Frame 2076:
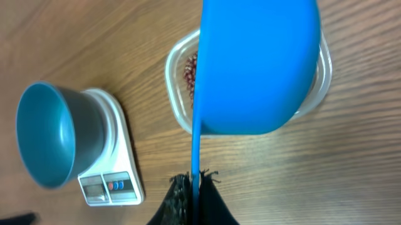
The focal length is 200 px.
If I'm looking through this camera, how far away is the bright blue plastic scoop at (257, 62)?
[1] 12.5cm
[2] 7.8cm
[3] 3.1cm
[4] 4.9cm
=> 2
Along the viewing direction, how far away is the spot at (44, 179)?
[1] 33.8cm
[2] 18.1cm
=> 1
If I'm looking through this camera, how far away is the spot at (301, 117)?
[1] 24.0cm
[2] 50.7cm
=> 1
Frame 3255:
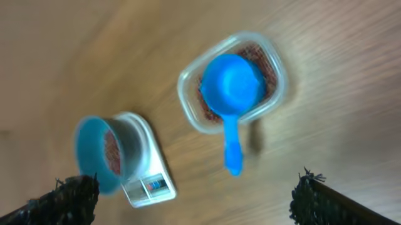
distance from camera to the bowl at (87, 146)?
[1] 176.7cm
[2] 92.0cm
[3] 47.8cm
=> 3
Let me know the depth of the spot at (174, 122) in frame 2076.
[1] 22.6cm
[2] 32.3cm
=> 2
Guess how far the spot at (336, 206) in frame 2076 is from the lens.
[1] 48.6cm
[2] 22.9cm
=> 2
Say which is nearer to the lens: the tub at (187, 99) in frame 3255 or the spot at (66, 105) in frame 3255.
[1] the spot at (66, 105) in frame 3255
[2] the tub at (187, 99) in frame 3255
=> 2
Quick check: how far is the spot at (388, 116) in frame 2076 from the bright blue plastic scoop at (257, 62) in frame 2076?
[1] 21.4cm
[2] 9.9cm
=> 1
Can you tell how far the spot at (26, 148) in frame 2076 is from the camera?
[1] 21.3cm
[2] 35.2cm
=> 2
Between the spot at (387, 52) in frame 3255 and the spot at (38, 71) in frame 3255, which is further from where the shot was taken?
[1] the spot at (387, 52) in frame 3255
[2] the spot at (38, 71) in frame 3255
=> 2
